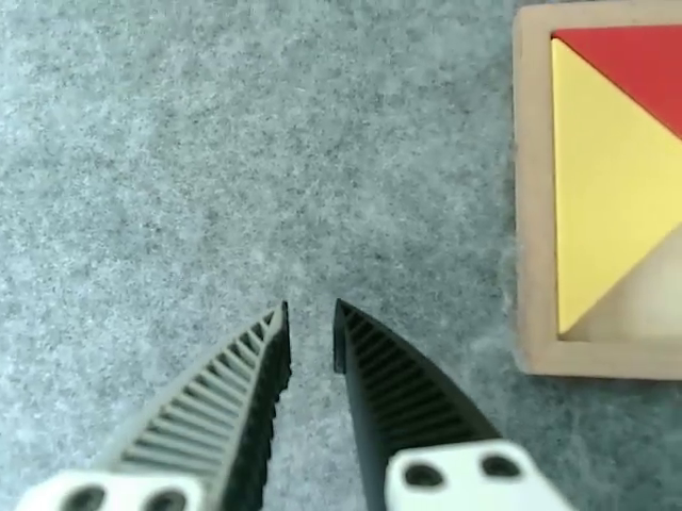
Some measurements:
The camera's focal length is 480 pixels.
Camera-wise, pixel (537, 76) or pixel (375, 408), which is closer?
pixel (375, 408)
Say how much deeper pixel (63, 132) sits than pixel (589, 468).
38 mm
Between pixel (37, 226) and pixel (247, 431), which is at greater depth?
pixel (37, 226)
